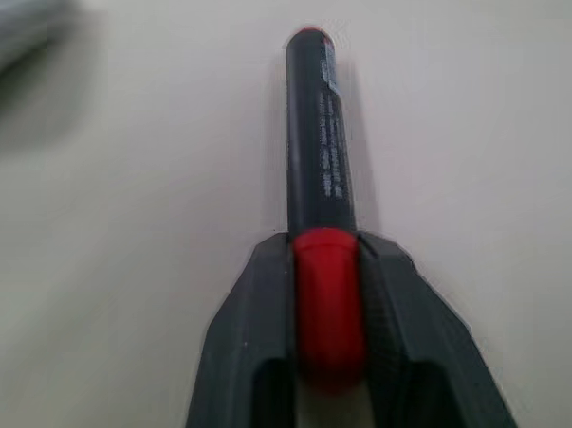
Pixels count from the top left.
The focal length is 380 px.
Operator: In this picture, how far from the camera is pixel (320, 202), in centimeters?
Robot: 9.3 cm
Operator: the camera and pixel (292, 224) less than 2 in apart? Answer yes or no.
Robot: no
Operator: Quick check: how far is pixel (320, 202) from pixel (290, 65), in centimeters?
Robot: 5.6 cm
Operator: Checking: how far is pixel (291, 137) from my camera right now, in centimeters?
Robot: 10.8 cm
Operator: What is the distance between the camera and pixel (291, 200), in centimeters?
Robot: 9.8 cm
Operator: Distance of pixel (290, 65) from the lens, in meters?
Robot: 0.124 m
